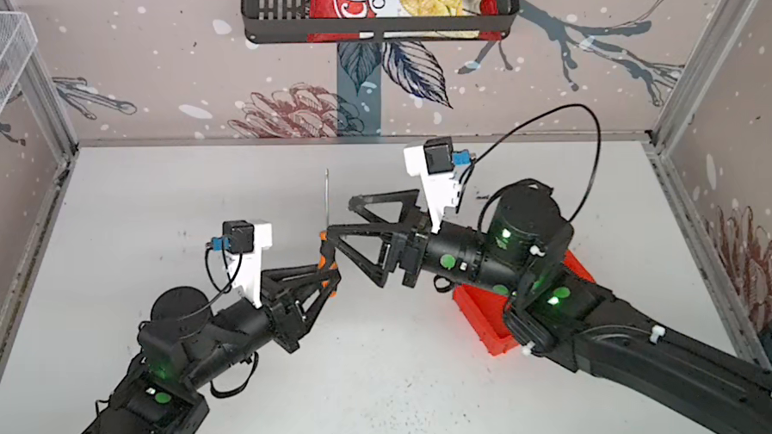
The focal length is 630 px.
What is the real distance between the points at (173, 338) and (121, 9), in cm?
68.5
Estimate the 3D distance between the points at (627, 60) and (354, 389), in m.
0.77
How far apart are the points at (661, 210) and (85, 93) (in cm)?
109.1
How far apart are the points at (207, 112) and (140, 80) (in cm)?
13.9
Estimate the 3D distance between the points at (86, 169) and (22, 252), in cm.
19.7
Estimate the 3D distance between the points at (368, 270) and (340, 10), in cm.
43.8
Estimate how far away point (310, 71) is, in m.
1.16
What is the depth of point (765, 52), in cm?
98.1
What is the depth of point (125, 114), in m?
1.23
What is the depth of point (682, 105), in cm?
119.2
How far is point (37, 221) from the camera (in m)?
1.18
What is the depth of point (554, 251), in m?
0.55
